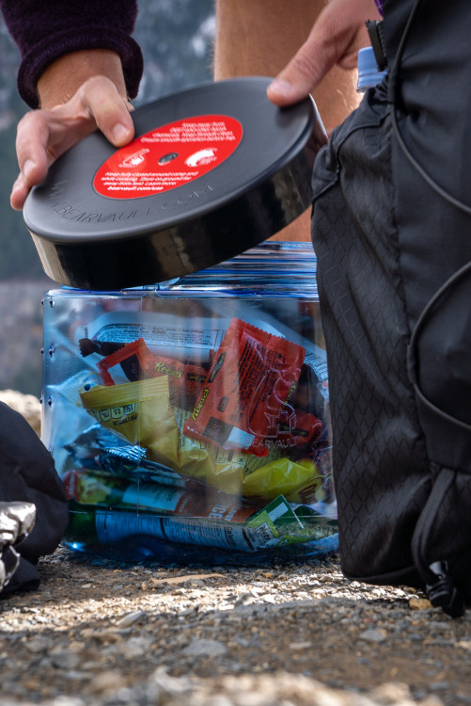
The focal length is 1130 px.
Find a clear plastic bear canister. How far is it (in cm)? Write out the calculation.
Pixel: (195, 413)
Opposite edges: (183, 563), (206, 269)
Span in the image = sqrt((206 - 183)**2 + (563 - 269)**2) = 295 px
Real span ~ 20.2 cm
Distance from the camera = focal length * real span / span in the image = 1130 * 20.2 / 295 = 77.4 cm
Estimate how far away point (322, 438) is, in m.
0.787
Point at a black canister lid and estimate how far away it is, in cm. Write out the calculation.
Pixel: (176, 187)
Opposite edges: (38, 249), (320, 125)
Span in the image = sqrt((320 - 38)**2 + (249 - 125)**2) = 308 px
Real span ~ 20.5 cm
Distance from the camera = focal length * real span / span in the image = 1130 * 20.5 / 308 = 75.2 cm
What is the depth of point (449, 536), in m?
0.602
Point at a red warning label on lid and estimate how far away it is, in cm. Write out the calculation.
Pixel: (168, 156)
Opposite edges: (95, 188), (242, 128)
Span in the image = sqrt((242 - 95)**2 + (188 - 128)**2) = 159 px
Real span ~ 11.1 cm
Distance from the camera = focal length * real span / span in the image = 1130 * 11.1 / 159 = 78.9 cm
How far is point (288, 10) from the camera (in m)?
1.035
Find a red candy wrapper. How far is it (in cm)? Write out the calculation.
Pixel: (252, 394)
Opposite edges: (245, 451), (259, 328)
Span in the image = sqrt((259 - 245)**2 + (451 - 328)**2) = 124 px
Real span ~ 8.3 cm
Distance from the camera = focal length * real span / span in the image = 1130 * 8.3 / 124 = 75.6 cm
